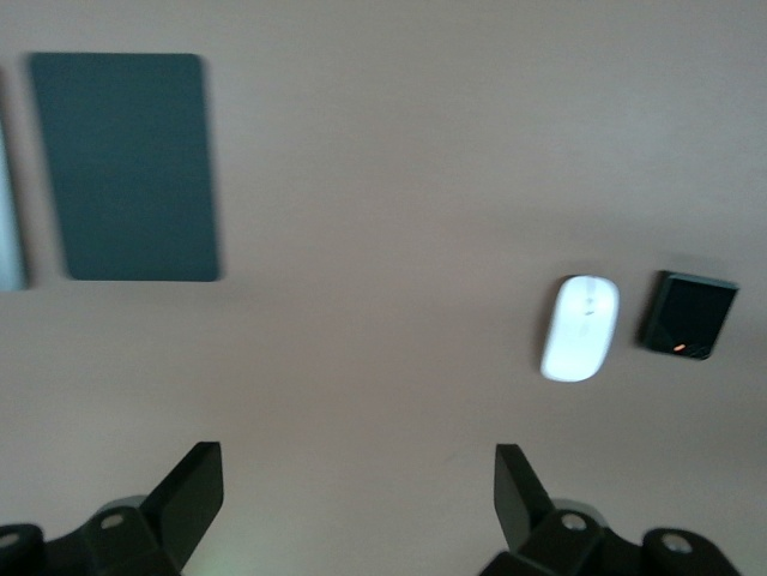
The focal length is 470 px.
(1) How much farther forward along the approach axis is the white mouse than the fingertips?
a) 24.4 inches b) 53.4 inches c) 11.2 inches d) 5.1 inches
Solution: c
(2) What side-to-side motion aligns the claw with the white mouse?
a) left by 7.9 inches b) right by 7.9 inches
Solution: b
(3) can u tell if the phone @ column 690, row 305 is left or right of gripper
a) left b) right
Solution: b
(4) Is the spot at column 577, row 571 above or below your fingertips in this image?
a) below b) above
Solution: a
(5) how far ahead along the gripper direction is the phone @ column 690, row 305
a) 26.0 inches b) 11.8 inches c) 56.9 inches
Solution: b
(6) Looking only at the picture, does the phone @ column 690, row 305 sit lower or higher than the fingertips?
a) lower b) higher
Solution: b
